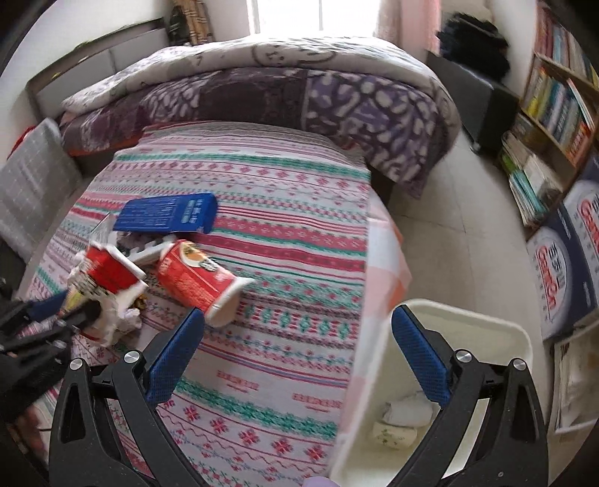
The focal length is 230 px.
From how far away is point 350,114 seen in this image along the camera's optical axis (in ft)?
1.27

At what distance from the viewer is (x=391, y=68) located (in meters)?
0.36

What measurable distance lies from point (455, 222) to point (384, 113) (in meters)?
0.44

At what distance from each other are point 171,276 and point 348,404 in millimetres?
192

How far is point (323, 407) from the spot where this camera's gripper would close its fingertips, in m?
0.10

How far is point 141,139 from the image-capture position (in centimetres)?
48.0

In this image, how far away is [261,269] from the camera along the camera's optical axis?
0.24 metres

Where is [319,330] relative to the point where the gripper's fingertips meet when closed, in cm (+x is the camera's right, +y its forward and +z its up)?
(1.7, 6.8, -4.1)

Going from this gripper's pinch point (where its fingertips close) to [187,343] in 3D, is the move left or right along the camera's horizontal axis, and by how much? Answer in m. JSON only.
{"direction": "left", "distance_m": 0.052}

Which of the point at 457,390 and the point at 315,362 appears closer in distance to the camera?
the point at 457,390

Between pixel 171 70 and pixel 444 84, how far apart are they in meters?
1.65

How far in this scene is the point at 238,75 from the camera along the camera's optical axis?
1.367 ft

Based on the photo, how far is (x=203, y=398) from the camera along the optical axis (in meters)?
0.16

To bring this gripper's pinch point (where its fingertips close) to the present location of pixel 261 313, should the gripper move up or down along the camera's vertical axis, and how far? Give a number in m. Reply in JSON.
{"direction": "down", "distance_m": 0.028}

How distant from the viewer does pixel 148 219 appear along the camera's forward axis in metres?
0.24

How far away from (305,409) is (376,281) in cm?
14.0

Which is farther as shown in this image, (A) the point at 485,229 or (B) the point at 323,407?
(A) the point at 485,229

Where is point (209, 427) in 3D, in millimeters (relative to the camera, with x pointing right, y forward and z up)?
(-80, 145, -161)

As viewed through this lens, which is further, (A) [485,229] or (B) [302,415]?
(A) [485,229]

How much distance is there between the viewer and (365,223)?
265 mm

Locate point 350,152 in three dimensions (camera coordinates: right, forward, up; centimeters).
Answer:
(9.8, 41.5, 17.9)

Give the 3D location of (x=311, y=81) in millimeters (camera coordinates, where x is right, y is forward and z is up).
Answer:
(24, 384, 332)

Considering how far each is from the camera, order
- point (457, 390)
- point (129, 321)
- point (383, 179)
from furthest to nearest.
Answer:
point (383, 179) > point (129, 321) > point (457, 390)

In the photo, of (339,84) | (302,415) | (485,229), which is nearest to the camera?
(302,415)

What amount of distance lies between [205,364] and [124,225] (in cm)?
20.3

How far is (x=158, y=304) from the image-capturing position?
0.701ft

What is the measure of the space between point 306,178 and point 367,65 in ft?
1.07
